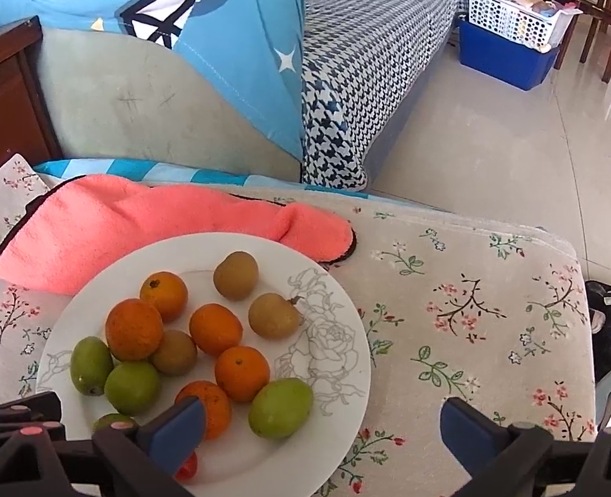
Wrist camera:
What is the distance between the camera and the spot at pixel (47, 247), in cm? Roughly 28.6 centimetres.
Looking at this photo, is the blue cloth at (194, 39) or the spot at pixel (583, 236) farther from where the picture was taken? The spot at pixel (583, 236).
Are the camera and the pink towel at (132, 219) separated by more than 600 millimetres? No.
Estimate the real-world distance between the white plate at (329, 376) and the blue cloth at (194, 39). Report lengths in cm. Roughly 28.0 centimetres.
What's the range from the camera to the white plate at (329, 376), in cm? Roughly 22.0 centimetres.
